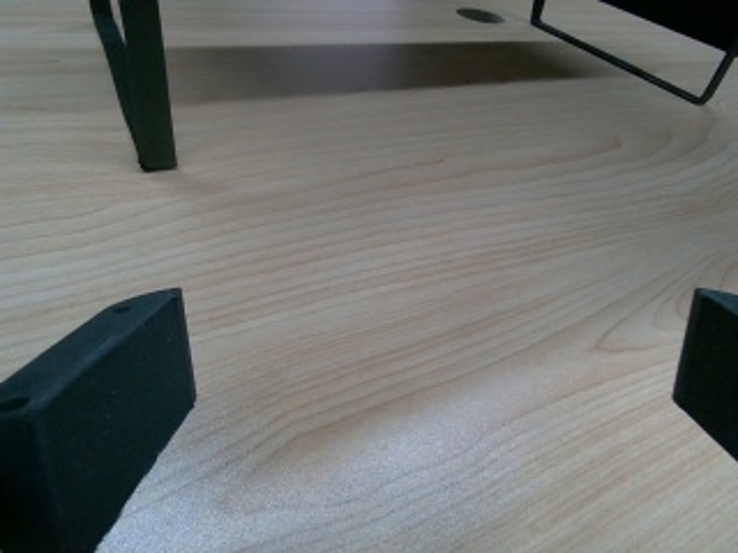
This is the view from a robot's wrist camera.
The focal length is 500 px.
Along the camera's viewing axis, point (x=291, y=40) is 19.1 inches out.
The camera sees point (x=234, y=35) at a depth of 18.6 inches.
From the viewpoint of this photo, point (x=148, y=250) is 9.3 inches away.
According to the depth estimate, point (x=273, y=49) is 18.1 inches from the camera.
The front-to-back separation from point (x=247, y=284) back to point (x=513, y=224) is 2.7 inches.
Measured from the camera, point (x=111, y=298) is 8.3 inches away.
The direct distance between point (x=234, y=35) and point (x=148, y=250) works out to 12.6 inches.
